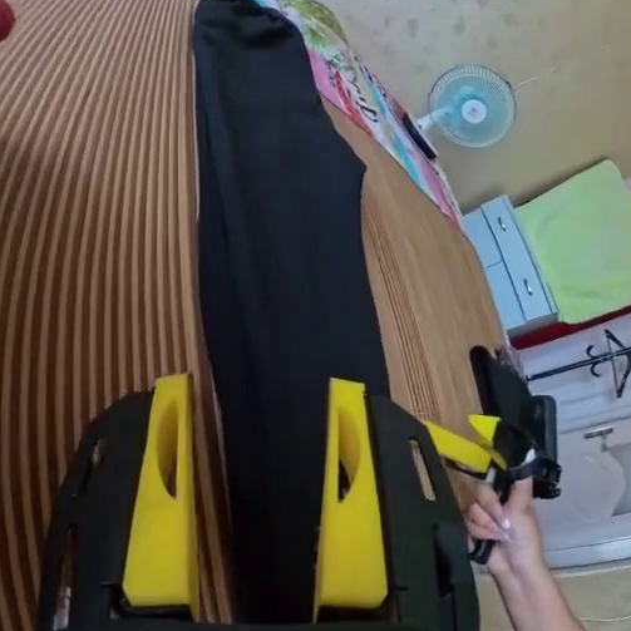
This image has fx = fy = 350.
Where along the depth axis is pixel (558, 291), counting from the camera? Measure in feet. Reply in plain English.
Answer: The depth is 6.8 feet.
Given pixel (473, 139) and pixel (368, 331), return the one closer to the camera. Reply in plain English.
Answer: Pixel (368, 331) is nearer.
How far back from the lens is pixel (208, 98)? Measure in feet. Reply in plain English.
Answer: It's roughly 1.1 feet from the lens.
